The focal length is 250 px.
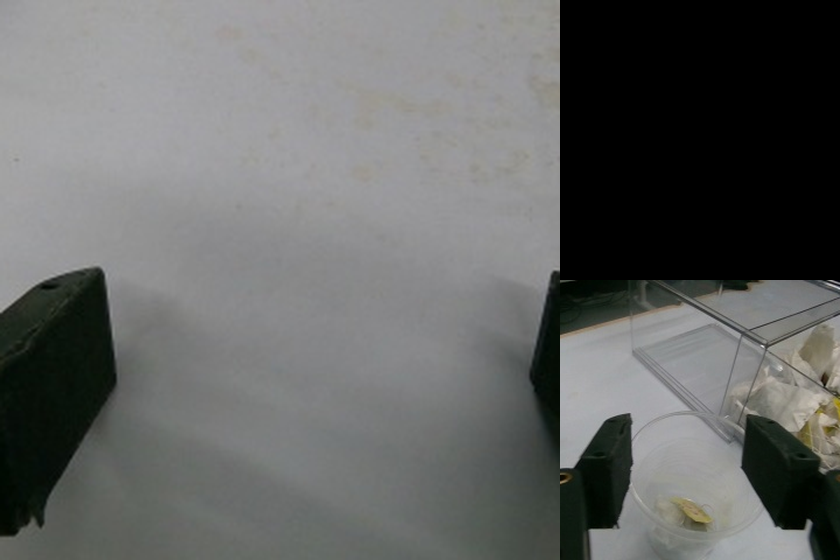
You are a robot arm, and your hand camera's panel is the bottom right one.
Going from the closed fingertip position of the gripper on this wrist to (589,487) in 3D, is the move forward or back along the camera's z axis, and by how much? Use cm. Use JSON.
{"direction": "back", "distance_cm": 4.5}

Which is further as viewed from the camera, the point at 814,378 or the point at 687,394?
the point at 687,394

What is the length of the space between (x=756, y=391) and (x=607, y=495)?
0.19 meters

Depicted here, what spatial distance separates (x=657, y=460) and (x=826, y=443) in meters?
0.12

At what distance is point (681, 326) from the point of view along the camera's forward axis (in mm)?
234

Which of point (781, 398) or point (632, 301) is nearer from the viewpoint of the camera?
point (781, 398)

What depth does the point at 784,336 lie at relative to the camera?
18.8 cm

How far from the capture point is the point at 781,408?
0.22 meters

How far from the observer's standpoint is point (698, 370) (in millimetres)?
244

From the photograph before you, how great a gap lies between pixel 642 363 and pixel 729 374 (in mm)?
151

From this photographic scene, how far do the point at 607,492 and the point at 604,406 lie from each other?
0.21 metres

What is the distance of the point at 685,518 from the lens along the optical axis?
171 mm

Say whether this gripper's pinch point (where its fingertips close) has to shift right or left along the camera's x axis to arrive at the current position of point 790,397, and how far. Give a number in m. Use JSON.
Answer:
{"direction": "right", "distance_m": 0.079}

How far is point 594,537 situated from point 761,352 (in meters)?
0.18

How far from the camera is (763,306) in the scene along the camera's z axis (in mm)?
336

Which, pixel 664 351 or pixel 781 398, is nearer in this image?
pixel 781 398

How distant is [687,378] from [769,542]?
163mm

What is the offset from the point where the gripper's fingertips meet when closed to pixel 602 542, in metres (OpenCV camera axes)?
(-0.065, 0.082, 0.063)

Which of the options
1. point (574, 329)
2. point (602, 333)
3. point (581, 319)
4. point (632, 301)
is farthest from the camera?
point (581, 319)

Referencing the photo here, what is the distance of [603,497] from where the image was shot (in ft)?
0.23

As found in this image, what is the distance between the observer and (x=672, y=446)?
15.6 centimetres

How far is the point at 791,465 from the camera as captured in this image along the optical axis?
74 mm

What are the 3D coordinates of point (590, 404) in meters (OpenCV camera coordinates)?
(-0.120, -0.017, 0.265)

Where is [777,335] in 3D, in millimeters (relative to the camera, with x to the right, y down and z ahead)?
(54, -60, 189)

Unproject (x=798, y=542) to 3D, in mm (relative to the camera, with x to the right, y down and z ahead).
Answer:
(74, 93, 203)

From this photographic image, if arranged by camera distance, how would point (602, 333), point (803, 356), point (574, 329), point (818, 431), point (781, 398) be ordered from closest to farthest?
point (818, 431) < point (781, 398) < point (803, 356) < point (602, 333) < point (574, 329)

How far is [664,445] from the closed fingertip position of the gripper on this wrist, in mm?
41
